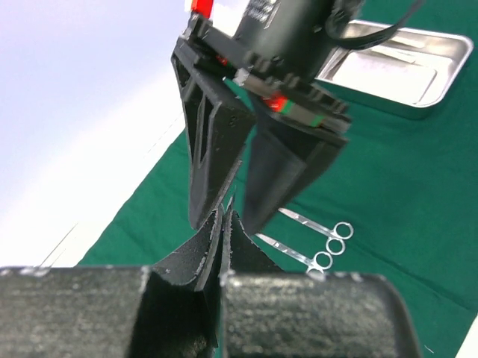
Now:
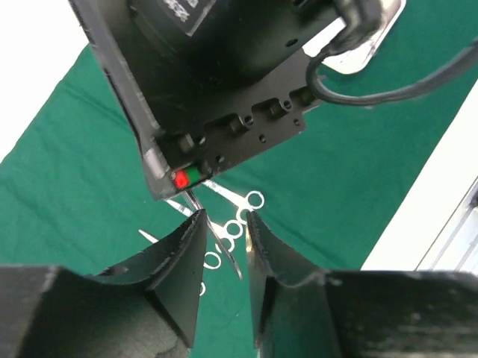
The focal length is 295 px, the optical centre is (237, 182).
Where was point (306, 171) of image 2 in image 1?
[394, 201]
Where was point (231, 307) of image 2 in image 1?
hidden
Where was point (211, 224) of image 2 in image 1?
[300, 255]
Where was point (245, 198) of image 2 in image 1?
[333, 229]
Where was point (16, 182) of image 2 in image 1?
[129, 222]
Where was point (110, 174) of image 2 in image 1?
hidden
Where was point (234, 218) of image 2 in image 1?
[324, 248]
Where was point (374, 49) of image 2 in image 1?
[448, 88]
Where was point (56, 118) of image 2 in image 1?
[166, 171]
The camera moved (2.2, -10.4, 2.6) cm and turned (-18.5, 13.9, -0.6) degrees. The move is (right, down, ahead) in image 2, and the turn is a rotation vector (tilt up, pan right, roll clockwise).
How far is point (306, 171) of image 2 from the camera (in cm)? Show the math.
Same point in image 1: (394, 201)
Lens distortion: small
With the camera's turn undone = (394, 201) rotated by (18.5, -13.9, 0.6) degrees = (314, 107)
Parallax in y = 107 − 171 = -64 px
Pixels from centre = 107 − 182 = -75 px
Depth = (focal length × move down − pixels from centre × move ahead) / parallax = (295 × (-10.4) − (-75) × 2.6) / (-64) = (-3068 − (-195)) / (-64) = -2873 / (-64) = 44.9 cm
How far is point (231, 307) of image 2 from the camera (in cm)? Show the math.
Same point in image 1: hidden, so can't triangulate
Depth by eye ≈ 44.1 cm
